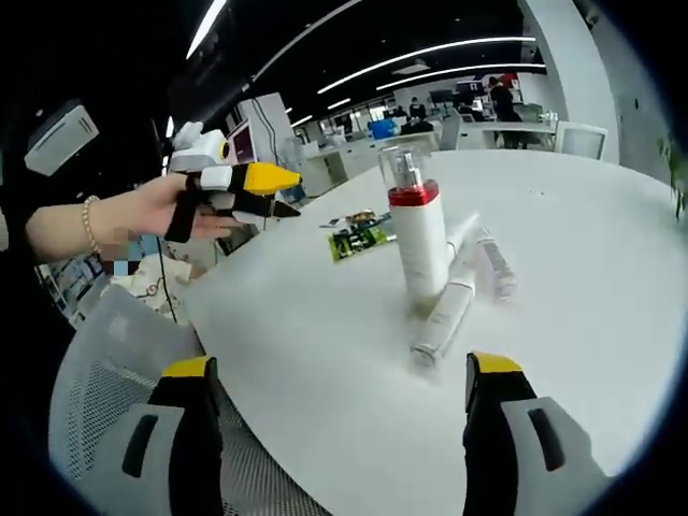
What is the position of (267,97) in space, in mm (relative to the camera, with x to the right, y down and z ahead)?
(-1622, -3559, 3889)

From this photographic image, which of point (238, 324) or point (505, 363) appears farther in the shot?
point (238, 324)

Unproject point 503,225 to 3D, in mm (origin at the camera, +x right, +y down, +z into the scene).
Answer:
(269, -56, 303)

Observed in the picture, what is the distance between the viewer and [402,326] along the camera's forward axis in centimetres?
22.4

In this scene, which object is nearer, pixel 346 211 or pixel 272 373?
pixel 272 373

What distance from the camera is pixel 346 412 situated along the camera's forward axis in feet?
0.528

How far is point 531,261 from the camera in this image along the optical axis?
0.216 m

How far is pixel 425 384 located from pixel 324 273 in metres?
0.238

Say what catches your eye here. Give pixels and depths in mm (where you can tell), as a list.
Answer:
- green booklet (358, 242): 409 mm
- white table (581, 280)
- white tube (441, 320): 178 mm
- red-collared pump bottle (417, 239): 185 mm

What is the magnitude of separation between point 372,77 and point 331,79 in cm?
110.9

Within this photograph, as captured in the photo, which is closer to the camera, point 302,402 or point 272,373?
point 302,402

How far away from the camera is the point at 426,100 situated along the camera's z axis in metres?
4.396

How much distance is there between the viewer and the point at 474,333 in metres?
0.181

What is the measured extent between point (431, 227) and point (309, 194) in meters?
3.984

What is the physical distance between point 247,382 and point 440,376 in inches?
7.95

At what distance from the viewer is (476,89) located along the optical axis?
308.8cm

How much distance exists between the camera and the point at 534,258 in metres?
0.218

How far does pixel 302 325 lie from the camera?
27.5 centimetres
